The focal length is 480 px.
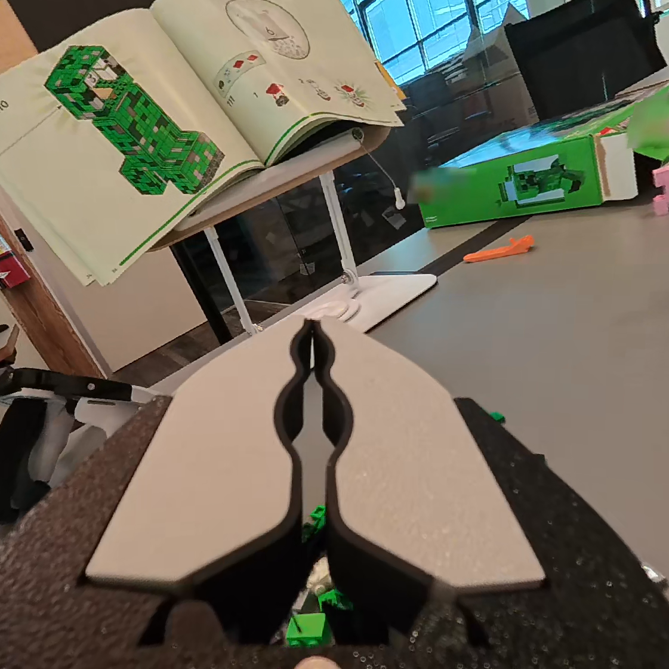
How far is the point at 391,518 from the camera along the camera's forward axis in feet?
0.23

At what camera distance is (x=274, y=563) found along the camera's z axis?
0.07 metres

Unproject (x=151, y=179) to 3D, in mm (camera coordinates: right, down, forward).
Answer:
(-149, -124, 389)

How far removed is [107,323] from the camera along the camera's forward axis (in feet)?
11.84

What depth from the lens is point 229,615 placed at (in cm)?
6.8

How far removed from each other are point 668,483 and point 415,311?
0.937 feet

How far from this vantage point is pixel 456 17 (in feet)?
15.31

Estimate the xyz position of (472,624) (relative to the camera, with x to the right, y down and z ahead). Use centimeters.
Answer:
(1.7, 3.6, 5.9)

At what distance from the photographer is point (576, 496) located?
7.7 centimetres

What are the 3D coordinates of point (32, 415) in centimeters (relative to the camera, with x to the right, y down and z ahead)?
(-25.1, 6.9, 38.3)

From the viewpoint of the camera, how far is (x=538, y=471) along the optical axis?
0.08 m

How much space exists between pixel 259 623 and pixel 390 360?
157 mm

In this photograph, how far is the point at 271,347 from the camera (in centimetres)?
11.0

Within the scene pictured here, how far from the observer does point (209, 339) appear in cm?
351.8
